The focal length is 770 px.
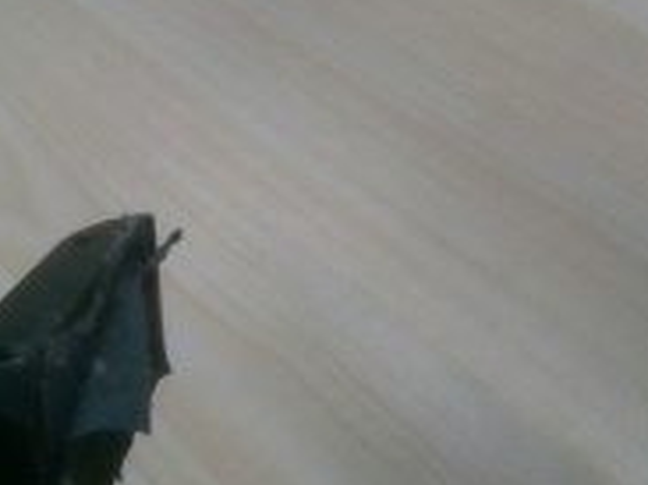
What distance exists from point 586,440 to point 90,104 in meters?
0.13

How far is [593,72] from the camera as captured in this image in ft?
0.58

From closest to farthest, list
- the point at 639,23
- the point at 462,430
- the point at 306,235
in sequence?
the point at 462,430 < the point at 306,235 < the point at 639,23

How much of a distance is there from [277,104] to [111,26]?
2.13 inches

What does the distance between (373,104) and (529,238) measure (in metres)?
0.05

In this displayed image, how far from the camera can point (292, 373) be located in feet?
0.48

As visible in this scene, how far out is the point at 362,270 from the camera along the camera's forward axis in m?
0.16

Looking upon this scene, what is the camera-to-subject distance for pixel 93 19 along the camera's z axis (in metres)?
0.20

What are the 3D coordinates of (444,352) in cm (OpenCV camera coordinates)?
(2.3, 2.1, 14.5)

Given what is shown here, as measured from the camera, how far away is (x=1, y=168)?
0.588 feet

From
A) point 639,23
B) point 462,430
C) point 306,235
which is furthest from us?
point 639,23

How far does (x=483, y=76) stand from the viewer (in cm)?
17.8

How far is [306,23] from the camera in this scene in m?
0.19

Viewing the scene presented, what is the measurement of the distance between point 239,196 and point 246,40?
0.05 m

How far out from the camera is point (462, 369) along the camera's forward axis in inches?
5.64

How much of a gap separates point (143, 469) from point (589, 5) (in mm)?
147

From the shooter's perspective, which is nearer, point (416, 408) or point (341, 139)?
point (416, 408)

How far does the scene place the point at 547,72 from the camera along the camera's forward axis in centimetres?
17.7

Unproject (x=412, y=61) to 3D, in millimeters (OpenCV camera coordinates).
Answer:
(21, -44, 183)

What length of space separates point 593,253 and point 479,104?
4.4cm

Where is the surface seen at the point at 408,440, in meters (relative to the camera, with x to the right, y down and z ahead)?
(0.015, 0.035, 0.138)

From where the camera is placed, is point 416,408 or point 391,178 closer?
point 416,408

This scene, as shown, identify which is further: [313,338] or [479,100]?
[479,100]
